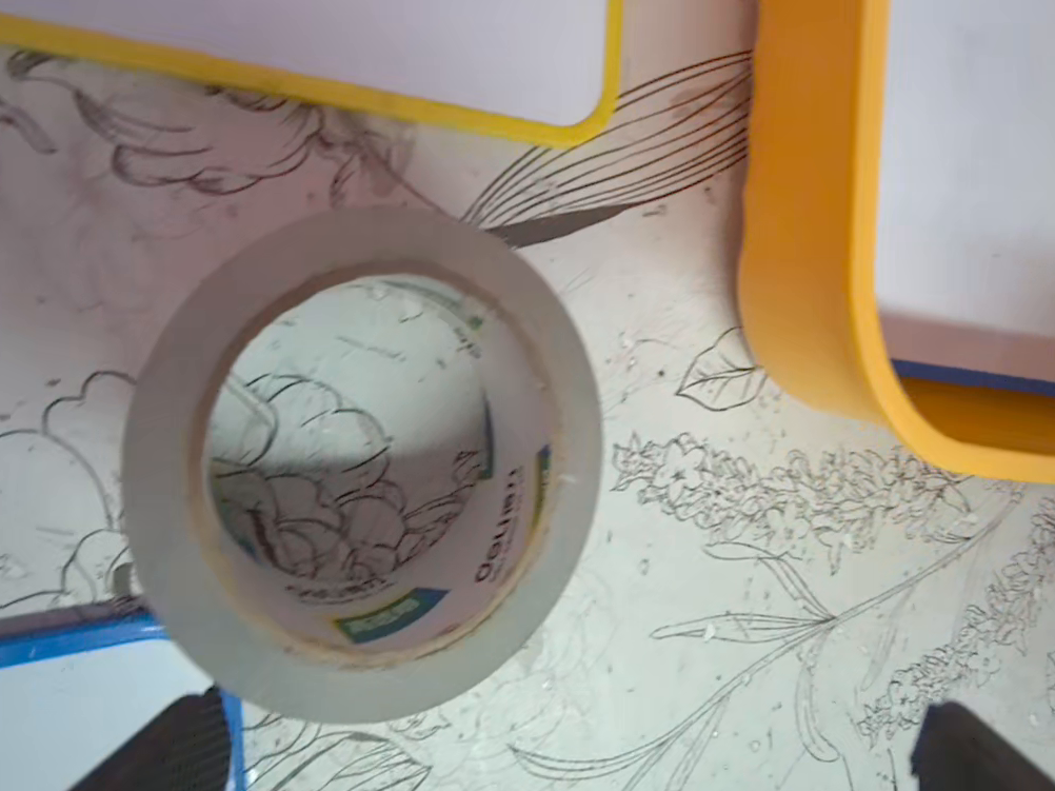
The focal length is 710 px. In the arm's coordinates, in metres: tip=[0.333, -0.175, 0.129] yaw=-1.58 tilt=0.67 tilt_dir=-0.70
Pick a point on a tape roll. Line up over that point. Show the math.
Tape roll: at (345, 591)
Spot straight below the gripper: (388, 540)
Gap right in the image ≈ -0.013 m
Gap up in the image ≈ -0.009 m
Image right, in the arm's axes = (cos(yaw), sin(yaw)) = (cos(-1.58), sin(-1.58)) = (-0.009, -1.000)
Image up, in the arm's axes = (-sin(yaw), cos(yaw)) = (1.000, -0.009)
Move = gap right × image right + gap up × image up = -0.013 × (-0.009, -1.000) + (-0.009) × (1.000, -0.009) = (-0.009, 0.013) m
Target = tip + move = (0.333, -0.175) + (-0.009, 0.013) = (0.324, -0.162) m
Distance to move = √((-0.009)² + 0.013²) = 0.016 m
Already lined up (within 0.02 m)? 0.016 < 0.02, so yes
